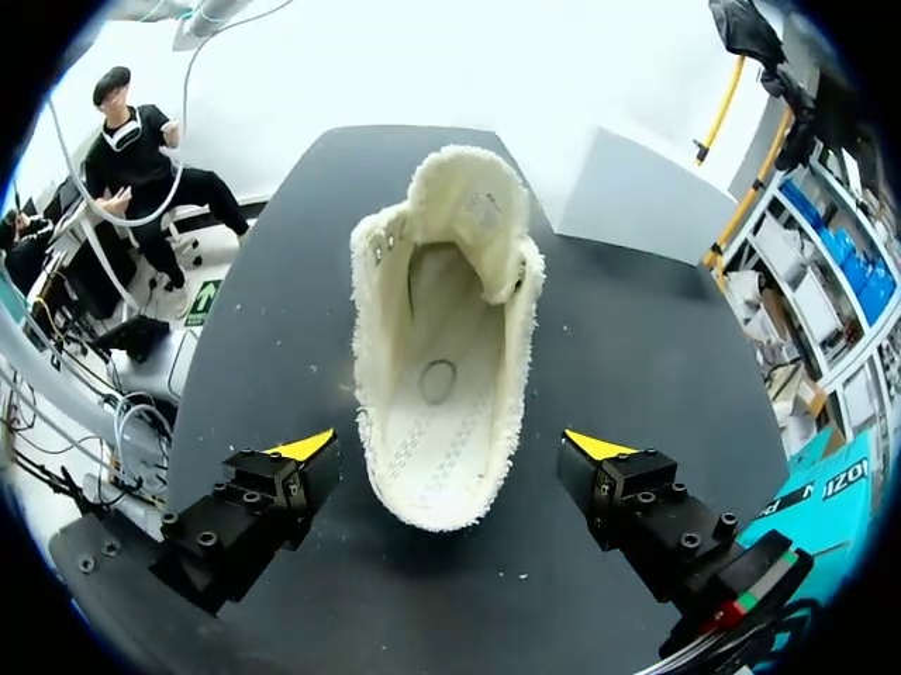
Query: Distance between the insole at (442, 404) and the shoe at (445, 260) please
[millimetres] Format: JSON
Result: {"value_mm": 129}
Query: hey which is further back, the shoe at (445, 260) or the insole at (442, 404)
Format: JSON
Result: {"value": "shoe"}
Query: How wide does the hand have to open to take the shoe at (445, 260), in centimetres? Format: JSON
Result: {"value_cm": 7.9}
